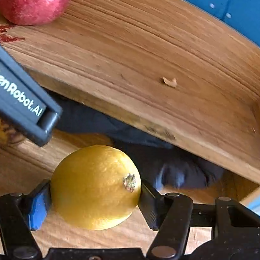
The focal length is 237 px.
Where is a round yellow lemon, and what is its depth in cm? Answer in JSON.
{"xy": [96, 186], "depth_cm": 11.3}
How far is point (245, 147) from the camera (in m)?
0.175
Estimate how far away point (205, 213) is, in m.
0.088
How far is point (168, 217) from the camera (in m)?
0.078
